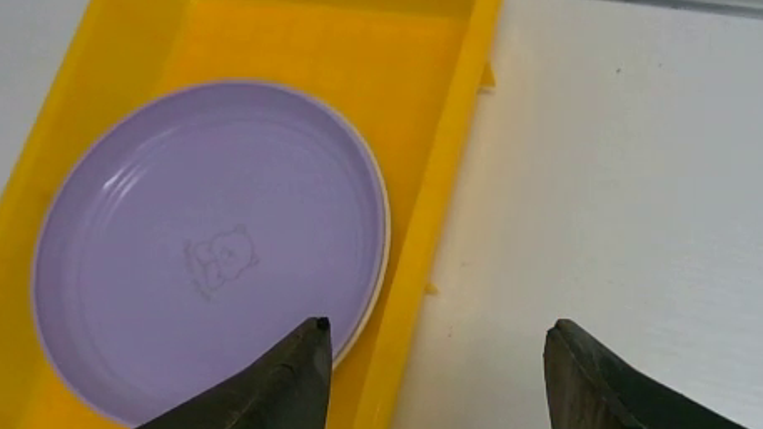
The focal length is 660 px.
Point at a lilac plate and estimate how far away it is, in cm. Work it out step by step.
Pixel: (224, 221)
Edges: (33, 299), (383, 183)
Apparent size = √((383 - 33)² + (299 - 183)²) = 369 px
True size ≈ 20.0 cm
Depth = focal length × true size / apparent size = 660 × 20.0 / 369 = 35.8 cm
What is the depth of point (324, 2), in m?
0.421
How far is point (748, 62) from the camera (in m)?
0.361
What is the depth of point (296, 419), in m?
0.113
